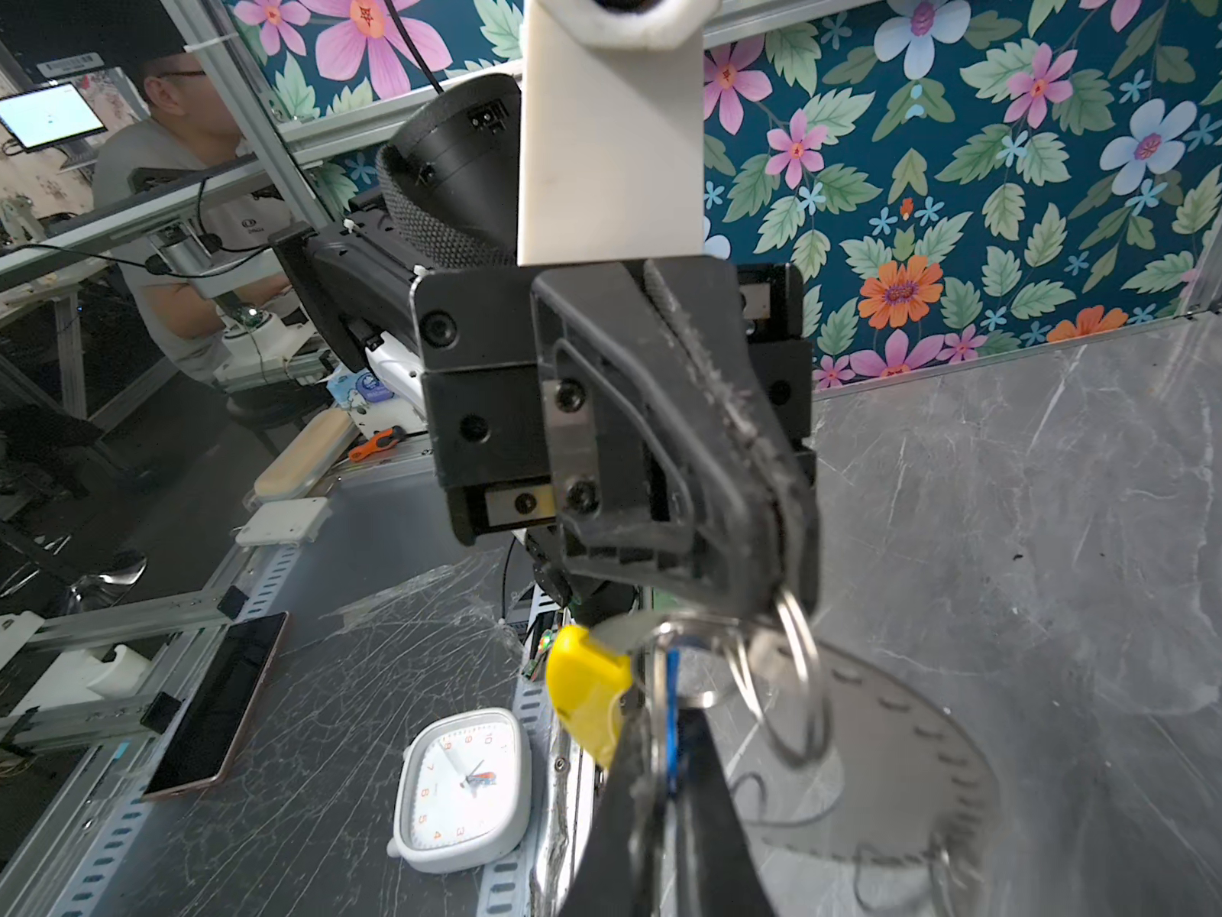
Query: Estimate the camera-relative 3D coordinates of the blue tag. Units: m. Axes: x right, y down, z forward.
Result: (0.002, 0.040, 0.077)
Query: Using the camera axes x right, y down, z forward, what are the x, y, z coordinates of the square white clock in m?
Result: (-0.145, 0.240, 0.379)
